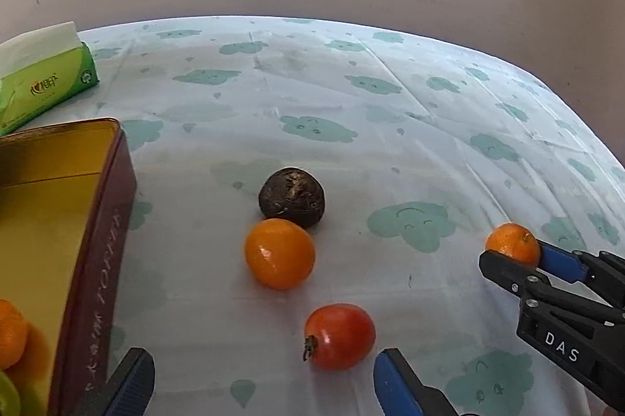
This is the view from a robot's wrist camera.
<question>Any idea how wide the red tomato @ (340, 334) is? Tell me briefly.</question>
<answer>Roughly 0.03 metres.</answer>
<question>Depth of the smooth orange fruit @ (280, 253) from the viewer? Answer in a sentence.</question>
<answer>Its depth is about 0.17 metres.</answer>
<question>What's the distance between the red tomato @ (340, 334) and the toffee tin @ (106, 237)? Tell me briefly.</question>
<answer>Just about 0.12 metres.</answer>
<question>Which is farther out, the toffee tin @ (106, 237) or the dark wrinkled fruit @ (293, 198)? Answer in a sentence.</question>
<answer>The dark wrinkled fruit is deeper.</answer>
